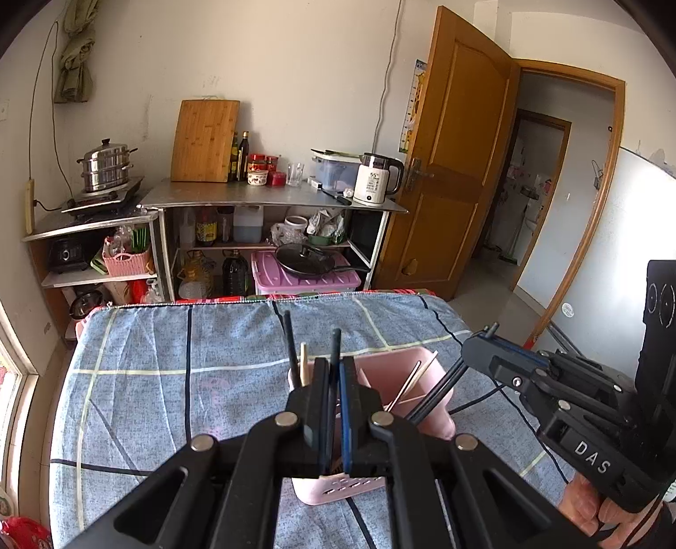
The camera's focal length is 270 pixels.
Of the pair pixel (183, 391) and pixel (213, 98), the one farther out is pixel (213, 98).
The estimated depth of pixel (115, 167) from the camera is 79.5 centimeters.
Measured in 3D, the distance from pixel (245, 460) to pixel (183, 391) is 32.1 centimeters.
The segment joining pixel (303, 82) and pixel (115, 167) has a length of 101.6 centimeters.
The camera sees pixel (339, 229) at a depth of 156.7 centimeters.
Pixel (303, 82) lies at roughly 118.8 centimeters from the camera.
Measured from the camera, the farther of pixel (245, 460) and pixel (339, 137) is pixel (339, 137).
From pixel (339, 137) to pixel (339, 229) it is 54.8 centimeters.
